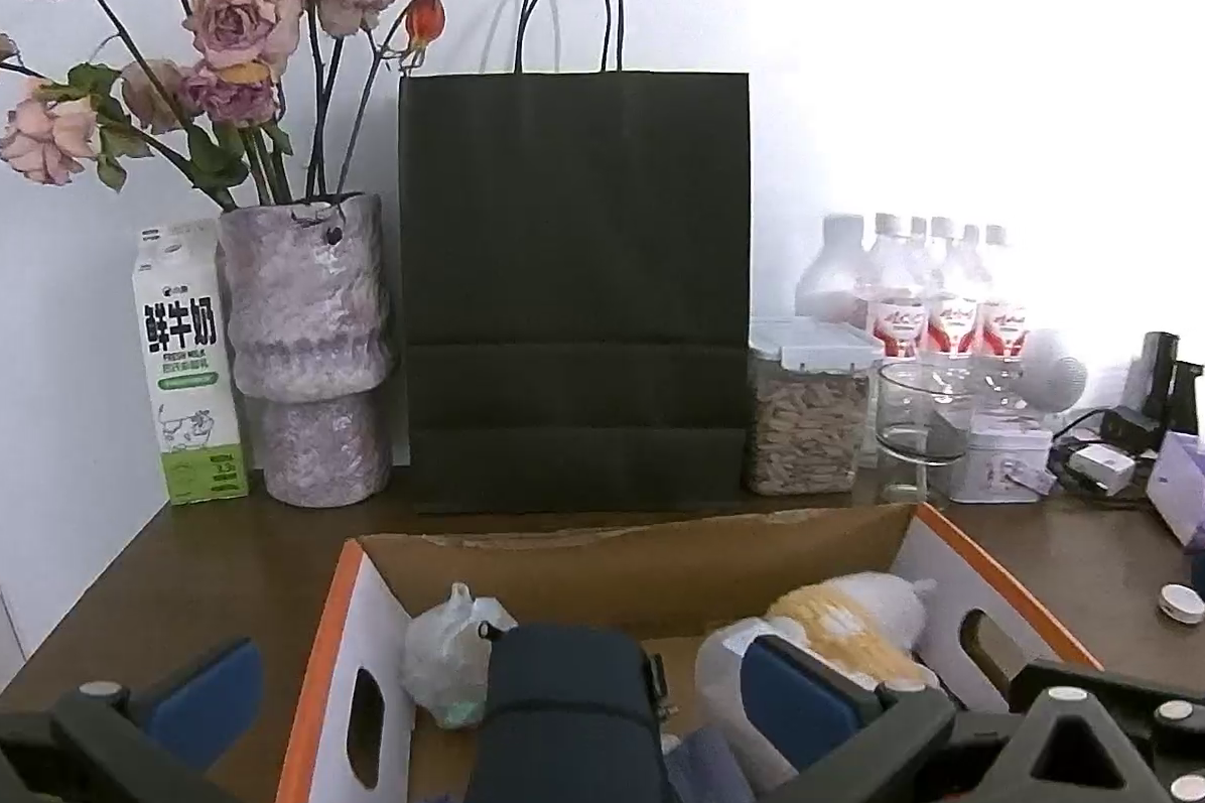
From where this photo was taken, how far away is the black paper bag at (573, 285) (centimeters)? about 52.3 cm
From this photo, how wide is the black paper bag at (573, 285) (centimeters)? about 24.9 cm
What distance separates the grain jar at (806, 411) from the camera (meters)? about 0.549 m
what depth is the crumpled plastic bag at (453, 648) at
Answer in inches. about 12.9 in
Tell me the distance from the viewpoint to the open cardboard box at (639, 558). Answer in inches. about 15.7 in
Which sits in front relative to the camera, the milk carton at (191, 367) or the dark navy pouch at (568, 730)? the dark navy pouch
